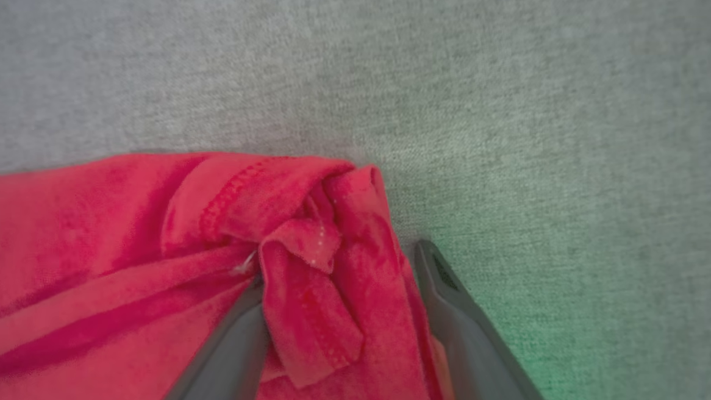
Input: Give a pixel on the garment, and its distance along the optical axis in centimetres.
Output: [114, 250], 9 cm
